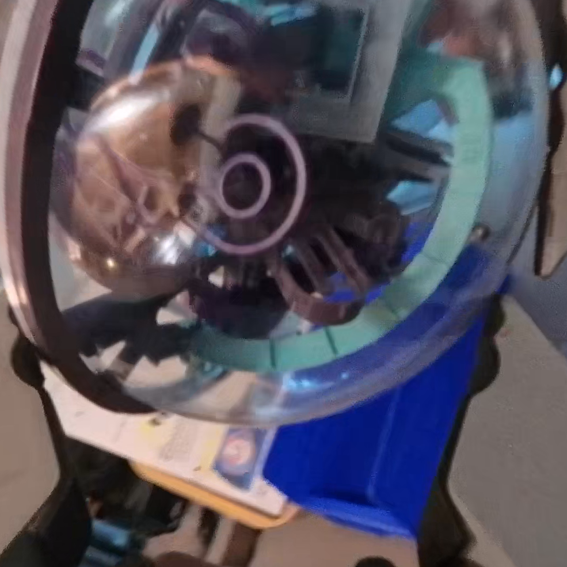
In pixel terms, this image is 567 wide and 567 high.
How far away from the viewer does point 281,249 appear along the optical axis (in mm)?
108

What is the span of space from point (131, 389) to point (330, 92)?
0.08m

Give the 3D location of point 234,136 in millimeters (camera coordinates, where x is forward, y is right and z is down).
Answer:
(99, -11, -30)

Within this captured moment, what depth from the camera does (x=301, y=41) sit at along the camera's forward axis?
0.327ft

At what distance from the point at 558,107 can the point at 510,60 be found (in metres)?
0.03

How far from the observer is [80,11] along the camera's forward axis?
78mm

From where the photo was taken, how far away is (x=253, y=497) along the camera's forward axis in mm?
542

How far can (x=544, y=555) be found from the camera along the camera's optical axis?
6.1cm

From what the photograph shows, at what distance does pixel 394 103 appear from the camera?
10.7 cm

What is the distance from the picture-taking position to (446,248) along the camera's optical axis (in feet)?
0.39

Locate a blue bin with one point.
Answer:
(364, 471)

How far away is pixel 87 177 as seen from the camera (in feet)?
0.29

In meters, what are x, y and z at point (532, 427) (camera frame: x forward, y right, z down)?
(0.081, 0.043, 0.025)
